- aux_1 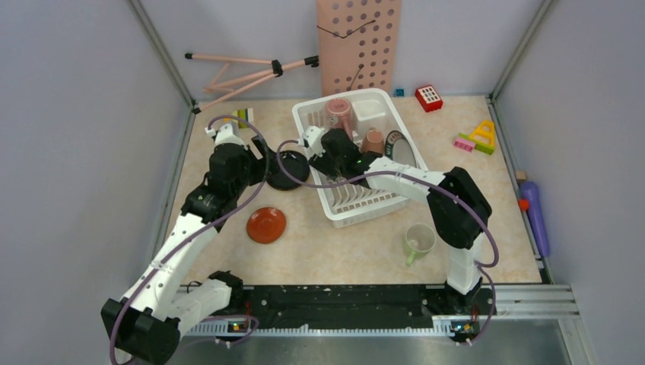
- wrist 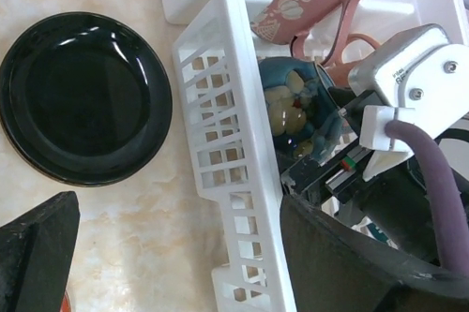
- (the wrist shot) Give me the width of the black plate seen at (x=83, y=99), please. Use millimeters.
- 150 millimetres
